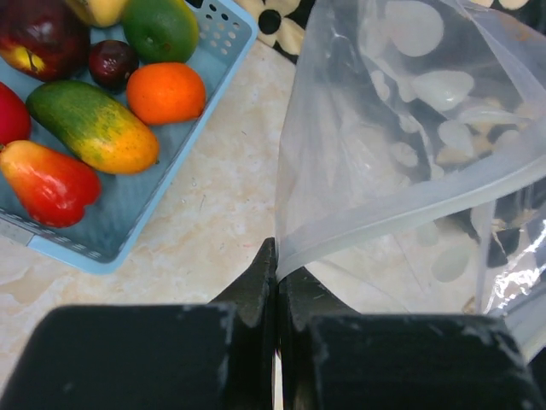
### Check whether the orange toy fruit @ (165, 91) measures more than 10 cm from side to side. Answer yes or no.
No

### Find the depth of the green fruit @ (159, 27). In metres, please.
Somewhere near 0.332 m.

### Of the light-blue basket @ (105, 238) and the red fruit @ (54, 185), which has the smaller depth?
The red fruit is in front.

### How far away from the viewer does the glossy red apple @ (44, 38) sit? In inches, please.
Depth: 11.3 in.

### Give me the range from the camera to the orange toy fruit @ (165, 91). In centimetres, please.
I'd estimate 31.4 cm.

